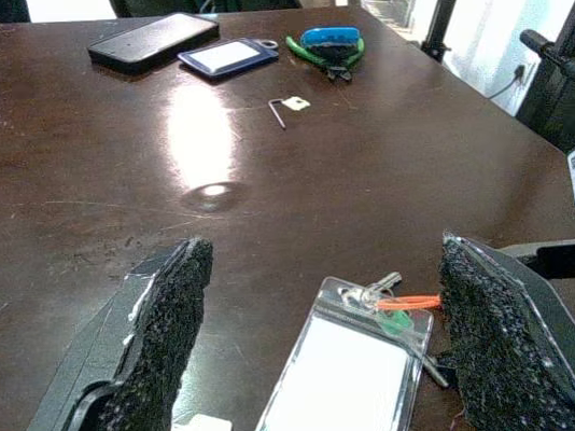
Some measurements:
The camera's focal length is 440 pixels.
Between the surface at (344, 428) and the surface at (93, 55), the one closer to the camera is the surface at (344, 428).
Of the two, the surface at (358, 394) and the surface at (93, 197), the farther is the surface at (93, 197).
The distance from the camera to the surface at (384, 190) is 35.4 cm.
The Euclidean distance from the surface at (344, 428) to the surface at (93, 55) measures 48.6 cm.
